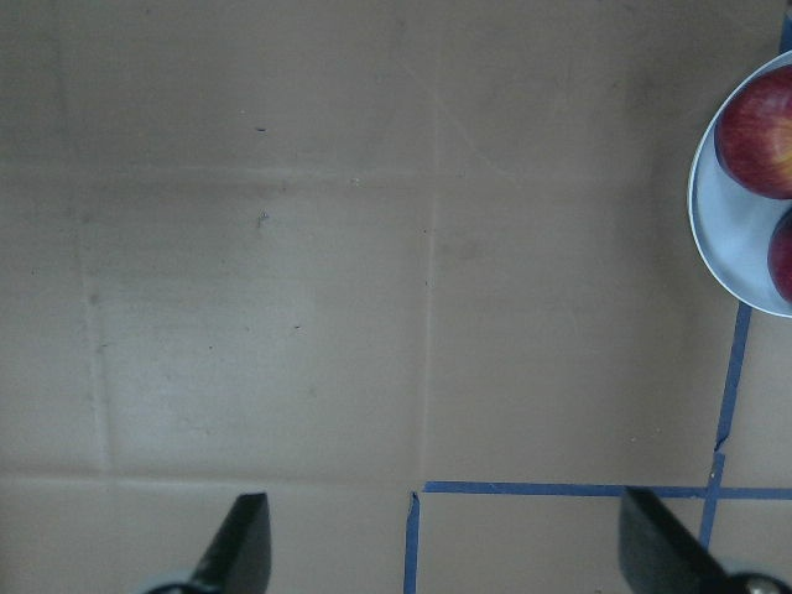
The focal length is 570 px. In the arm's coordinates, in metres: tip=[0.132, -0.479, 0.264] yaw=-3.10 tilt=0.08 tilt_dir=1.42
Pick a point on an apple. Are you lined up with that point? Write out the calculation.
Apple: pixel (755, 124)
Where the gripper would land: (421, 314)
Gap right in the image ≈ 0.194 m
Gap up in the image ≈ 0.123 m
Image right, in the arm's axes = (cos(yaw), sin(yaw)) = (cos(-3.10), sin(-3.10)) = (-0.999, -0.042)
Image up, in the arm's axes = (-sin(yaw), cos(yaw)) = (0.042, -0.999)
Move = gap right * image right + gap up * image up = 0.194 * (-0.999, -0.042) + 0.123 * (0.042, -0.999) = (-0.189, -0.131) m
Goal = tip + move = (0.132, -0.479) + (-0.189, -0.131) = (-0.057, -0.610) m
Length of the move = sqrt((-0.189)^2 + (-0.131)^2) = 0.230 m
Lined up (within 0.02 m)? 0.230 >= 0.02, so no
